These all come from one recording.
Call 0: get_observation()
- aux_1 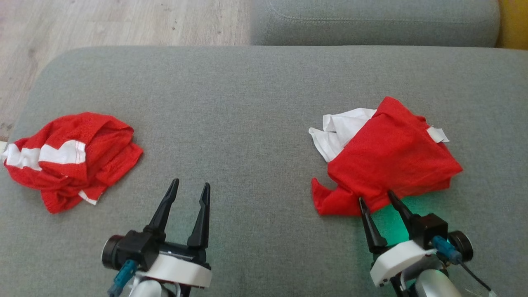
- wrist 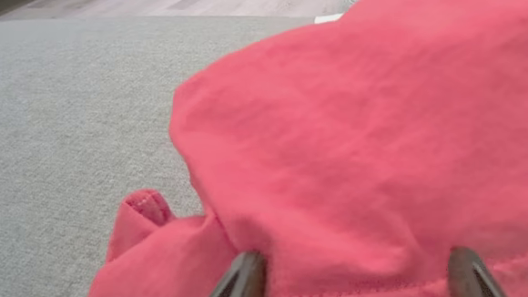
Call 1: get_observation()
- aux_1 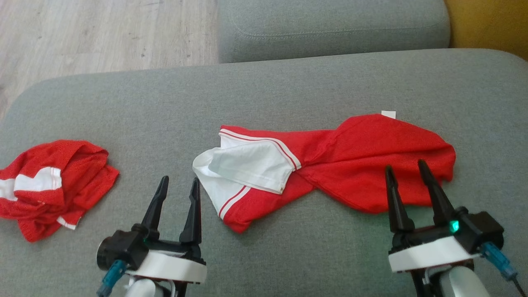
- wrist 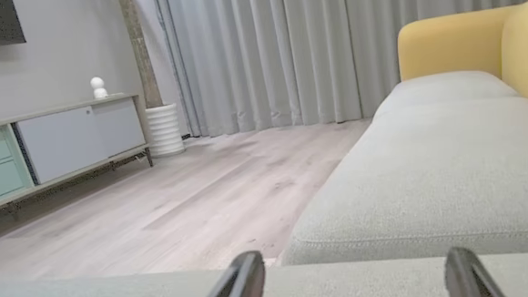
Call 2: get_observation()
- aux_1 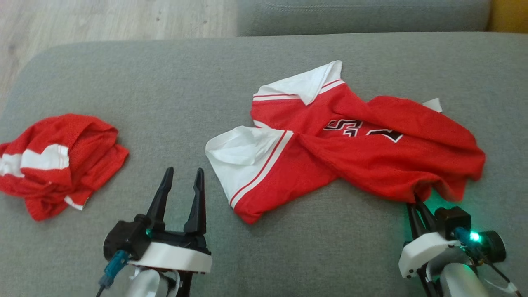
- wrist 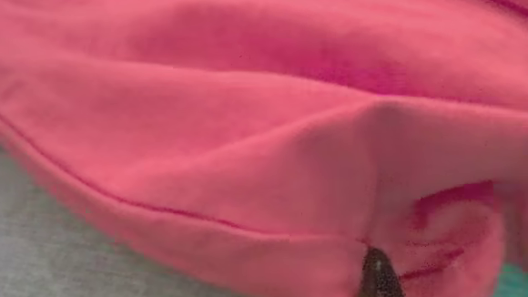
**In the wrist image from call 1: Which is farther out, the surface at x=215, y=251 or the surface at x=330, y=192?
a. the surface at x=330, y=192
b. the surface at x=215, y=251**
b. the surface at x=215, y=251

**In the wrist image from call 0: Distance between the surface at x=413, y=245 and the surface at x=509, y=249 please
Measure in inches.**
0.9 inches

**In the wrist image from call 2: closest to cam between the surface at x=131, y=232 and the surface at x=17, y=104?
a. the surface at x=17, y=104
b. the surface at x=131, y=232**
b. the surface at x=131, y=232

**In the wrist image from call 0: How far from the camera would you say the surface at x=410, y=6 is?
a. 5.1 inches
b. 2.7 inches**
a. 5.1 inches

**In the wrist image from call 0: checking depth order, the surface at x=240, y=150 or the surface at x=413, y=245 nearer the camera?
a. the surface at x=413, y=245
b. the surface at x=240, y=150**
a. the surface at x=413, y=245

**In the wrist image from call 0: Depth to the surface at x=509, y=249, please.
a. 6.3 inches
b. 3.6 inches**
b. 3.6 inches

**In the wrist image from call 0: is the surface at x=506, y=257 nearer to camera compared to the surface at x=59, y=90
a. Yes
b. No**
a. Yes

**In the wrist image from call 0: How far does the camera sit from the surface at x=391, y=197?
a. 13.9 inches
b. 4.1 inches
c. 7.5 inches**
b. 4.1 inches

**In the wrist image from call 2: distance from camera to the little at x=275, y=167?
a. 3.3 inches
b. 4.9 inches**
a. 3.3 inches

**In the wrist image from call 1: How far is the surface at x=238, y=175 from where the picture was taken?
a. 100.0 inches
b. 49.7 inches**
a. 100.0 inches

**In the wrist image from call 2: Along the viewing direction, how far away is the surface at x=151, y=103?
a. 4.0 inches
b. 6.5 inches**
a. 4.0 inches

